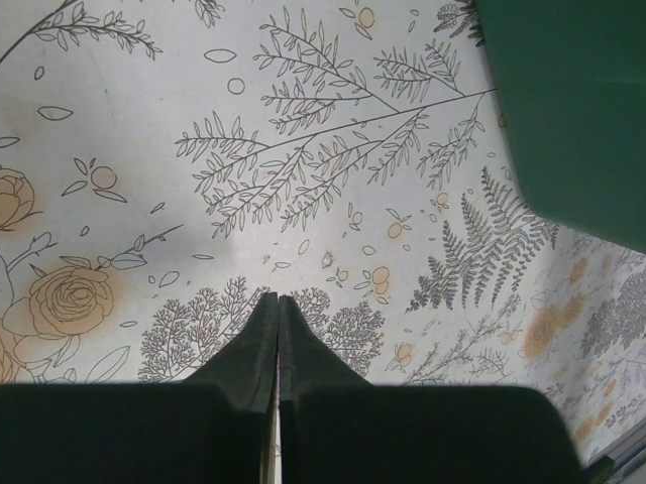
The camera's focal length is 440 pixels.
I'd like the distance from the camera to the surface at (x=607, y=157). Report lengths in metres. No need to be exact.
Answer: roughly 0.20 m
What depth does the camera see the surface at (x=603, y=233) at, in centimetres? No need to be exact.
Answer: roughly 23 cm
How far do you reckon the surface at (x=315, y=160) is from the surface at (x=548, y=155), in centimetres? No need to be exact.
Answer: roughly 13 cm
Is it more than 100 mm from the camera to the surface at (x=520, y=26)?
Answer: yep
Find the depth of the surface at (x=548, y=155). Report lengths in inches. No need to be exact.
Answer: roughly 9 in
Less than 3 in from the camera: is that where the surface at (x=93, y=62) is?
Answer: nope
